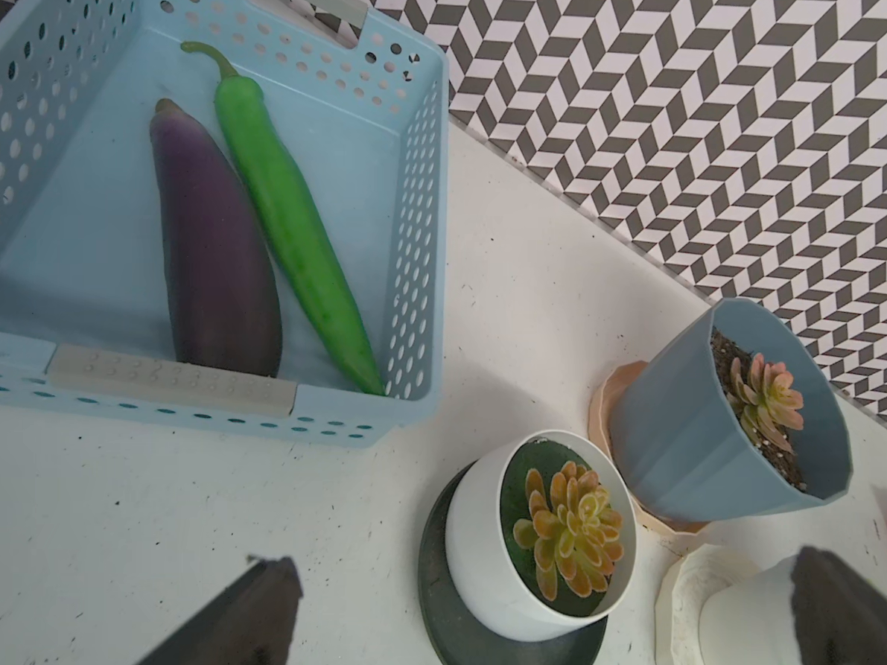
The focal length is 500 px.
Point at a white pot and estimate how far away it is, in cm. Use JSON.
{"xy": [492, 590], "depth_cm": 25.3}
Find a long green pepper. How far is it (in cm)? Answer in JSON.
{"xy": [269, 171], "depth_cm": 34.3}
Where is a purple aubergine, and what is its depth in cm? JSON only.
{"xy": [224, 310], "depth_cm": 27.2}
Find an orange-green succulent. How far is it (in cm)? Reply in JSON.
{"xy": [572, 528], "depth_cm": 26.8}
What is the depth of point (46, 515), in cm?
22.7
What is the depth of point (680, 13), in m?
0.43
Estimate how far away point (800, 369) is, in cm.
38.6
